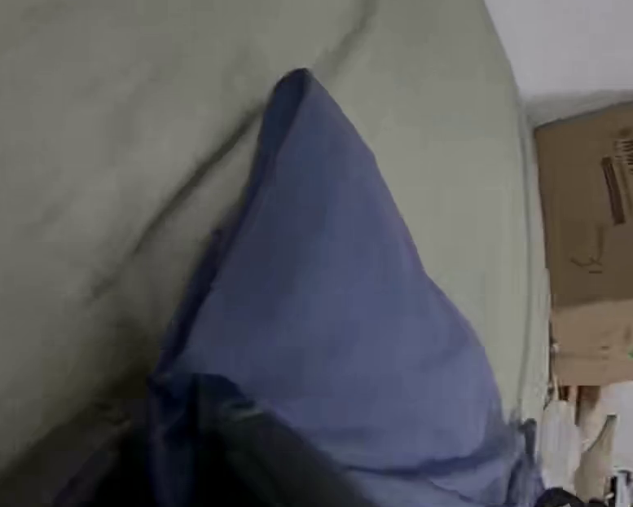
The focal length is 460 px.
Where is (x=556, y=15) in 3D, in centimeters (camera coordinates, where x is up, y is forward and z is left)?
(55.6, 100.9, -65.6)

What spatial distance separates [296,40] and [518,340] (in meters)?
0.489

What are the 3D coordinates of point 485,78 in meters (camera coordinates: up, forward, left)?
(0.230, 0.607, -0.250)

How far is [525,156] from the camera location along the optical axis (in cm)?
93.5

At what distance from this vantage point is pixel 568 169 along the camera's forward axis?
1.197 meters

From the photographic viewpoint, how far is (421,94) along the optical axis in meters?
0.309

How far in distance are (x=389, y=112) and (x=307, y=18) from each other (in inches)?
3.11

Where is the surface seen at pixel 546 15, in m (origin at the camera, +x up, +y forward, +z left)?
(0.557, 1.018, -0.627)

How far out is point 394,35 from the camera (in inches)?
11.30

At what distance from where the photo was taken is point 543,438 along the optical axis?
2.806ft

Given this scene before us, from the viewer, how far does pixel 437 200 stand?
0.994 ft

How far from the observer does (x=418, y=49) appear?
0.329 meters

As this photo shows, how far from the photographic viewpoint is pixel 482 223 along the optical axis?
417 millimetres

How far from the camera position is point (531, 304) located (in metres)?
0.676

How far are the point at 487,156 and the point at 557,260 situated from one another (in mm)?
729
